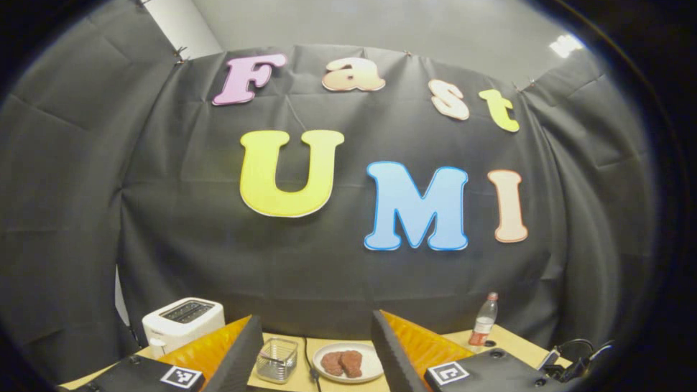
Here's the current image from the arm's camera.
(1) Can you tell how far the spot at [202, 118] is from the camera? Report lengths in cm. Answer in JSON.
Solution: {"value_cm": 77.6}
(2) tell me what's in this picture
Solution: an open gripper faces a table with a white toaster, a clear container, a plate with brown pieces on it and a bottle, in front of a black backdrop with colourful letters.
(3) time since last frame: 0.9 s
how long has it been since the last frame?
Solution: it's been 0.9 s since the last frame.
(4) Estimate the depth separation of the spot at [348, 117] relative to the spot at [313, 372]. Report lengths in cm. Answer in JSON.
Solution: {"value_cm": 44.2}
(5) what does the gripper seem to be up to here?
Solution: it looks like it's about to handle something on the table, though it isn't holding anything yet.
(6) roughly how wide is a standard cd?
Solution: a standard cd is about 12 cm across.
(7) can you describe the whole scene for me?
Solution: a wide fisheye view shows a black cloth backdrop with big colourful letters spelling "Fast UMI". below it is a light wooden table with a white toaster, a clear square container, a plate holding brown pieces and a bottle with a red label. two orange and black gripper fingers with square black and white markers reach in from the bottom.
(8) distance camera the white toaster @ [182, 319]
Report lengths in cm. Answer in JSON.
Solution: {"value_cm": 33.0}
